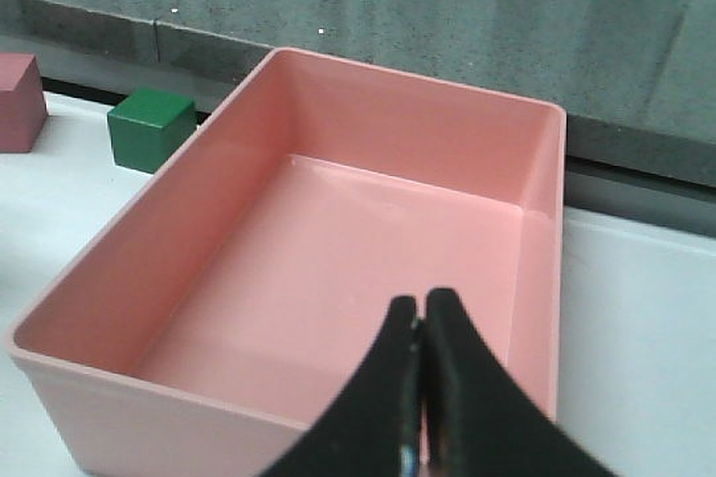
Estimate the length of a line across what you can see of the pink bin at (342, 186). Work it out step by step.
Actual span ≈ 25.2 cm
Edges: (67, 267), (559, 281)
Apparent span = sqrt((559 - 67)^2 + (281 - 267)^2) = 492 px
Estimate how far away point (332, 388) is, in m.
0.392
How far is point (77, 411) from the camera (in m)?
0.296
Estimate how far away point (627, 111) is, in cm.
54.0
